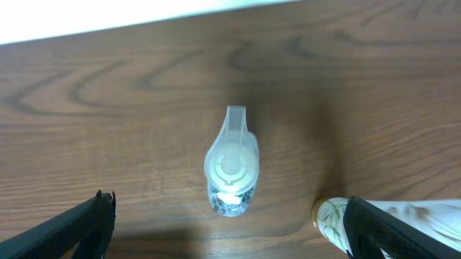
Q: In a straight line, how far is the bottle at x=233, y=155 from the fingertips? In cm, please.
A: 5.8 centimetres.
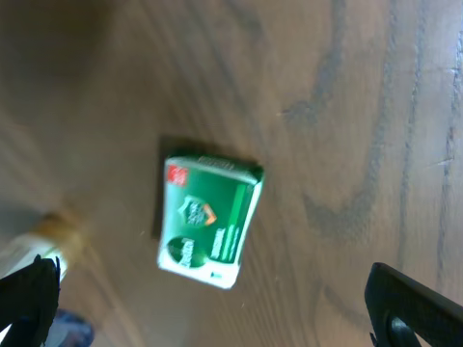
Q: In a straight line, how far is the green soap packet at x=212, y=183 from the fingertips? In cm, please.
A: 8.6 centimetres.
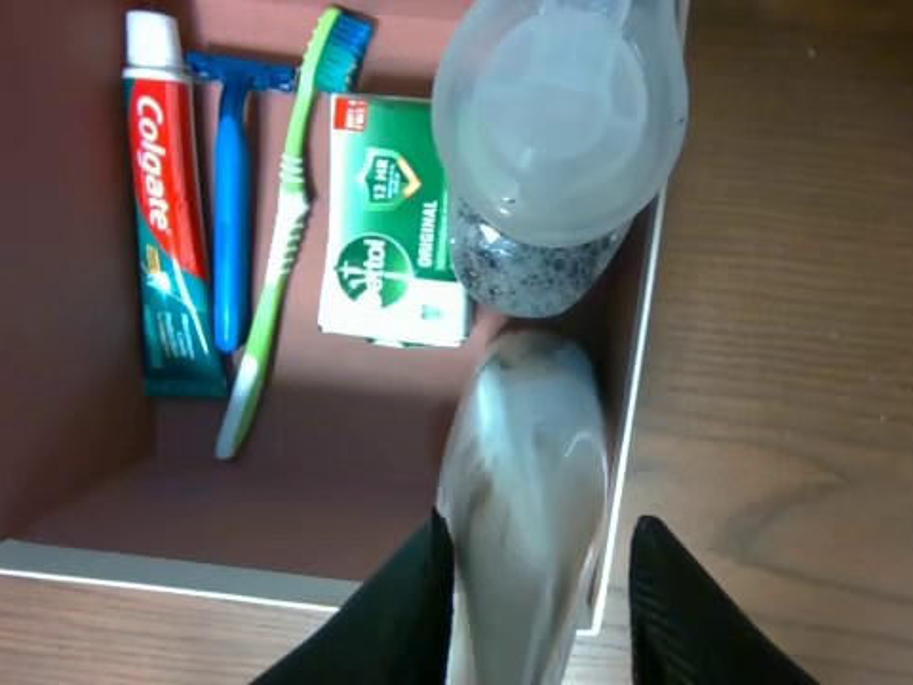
Q: In a straight line, how far is the red-and-white toothpaste tube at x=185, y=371 from the fingertips? In cm, please.
A: 21.6 centimetres.
